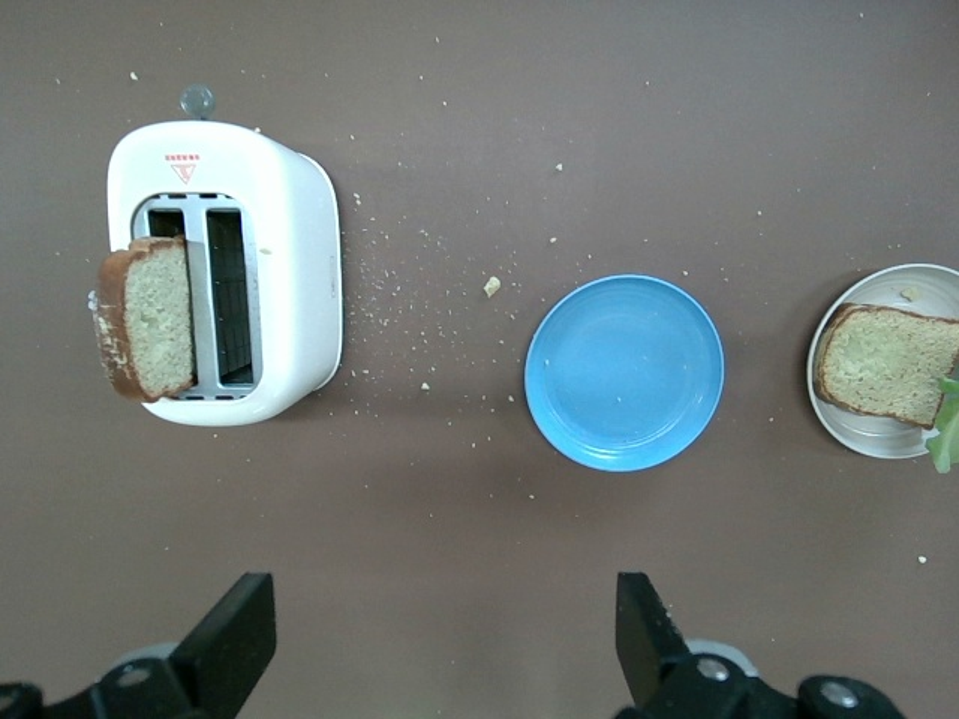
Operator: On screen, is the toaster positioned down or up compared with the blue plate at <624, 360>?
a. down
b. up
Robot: b
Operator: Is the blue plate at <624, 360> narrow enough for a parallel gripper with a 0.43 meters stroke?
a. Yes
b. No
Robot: a
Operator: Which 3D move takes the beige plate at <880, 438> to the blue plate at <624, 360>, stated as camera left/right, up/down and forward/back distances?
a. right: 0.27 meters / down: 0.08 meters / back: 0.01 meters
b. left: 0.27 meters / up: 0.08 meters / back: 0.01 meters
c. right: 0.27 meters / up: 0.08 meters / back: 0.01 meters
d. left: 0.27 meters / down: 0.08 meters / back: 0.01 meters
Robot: b
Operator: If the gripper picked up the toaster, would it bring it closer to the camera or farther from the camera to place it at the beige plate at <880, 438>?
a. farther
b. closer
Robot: a
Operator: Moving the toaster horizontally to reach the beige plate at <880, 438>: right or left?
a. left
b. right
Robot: b
